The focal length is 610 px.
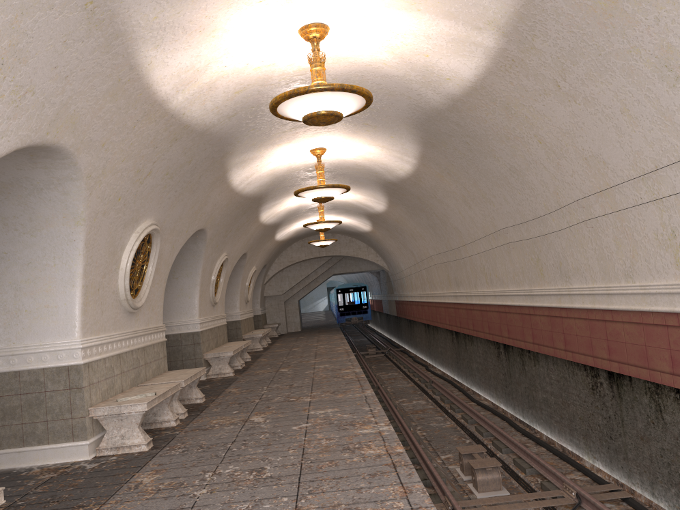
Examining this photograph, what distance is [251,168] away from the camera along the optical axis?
10403mm

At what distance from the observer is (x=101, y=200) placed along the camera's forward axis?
6.22 meters

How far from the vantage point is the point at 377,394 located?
1437 cm

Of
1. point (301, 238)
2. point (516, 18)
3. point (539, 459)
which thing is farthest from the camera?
point (301, 238)

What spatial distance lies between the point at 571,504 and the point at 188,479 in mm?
3986

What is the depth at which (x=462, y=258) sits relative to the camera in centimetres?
1247

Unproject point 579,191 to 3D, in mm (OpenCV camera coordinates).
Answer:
(2549, -676, 6442)

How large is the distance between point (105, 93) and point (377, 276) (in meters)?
27.0

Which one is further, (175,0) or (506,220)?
(506,220)

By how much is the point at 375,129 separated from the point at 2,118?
601 cm

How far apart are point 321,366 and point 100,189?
7203 millimetres

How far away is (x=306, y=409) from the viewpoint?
773 cm

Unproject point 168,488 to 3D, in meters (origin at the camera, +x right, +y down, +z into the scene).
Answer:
(-1.38, 1.88, 4.89)

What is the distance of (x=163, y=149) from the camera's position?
694 cm

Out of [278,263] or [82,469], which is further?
[278,263]

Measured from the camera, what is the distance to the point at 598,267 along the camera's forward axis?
259 inches

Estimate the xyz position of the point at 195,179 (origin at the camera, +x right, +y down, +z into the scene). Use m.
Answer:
(-2.07, -1.08, 8.70)

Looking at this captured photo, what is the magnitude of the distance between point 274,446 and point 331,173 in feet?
25.7

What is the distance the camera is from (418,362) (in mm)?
19270

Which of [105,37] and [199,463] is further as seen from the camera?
[199,463]

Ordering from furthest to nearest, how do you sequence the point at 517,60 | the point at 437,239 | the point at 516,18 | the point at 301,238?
the point at 301,238 > the point at 437,239 > the point at 517,60 > the point at 516,18

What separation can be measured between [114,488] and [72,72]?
132 inches

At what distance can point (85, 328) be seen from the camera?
253 inches
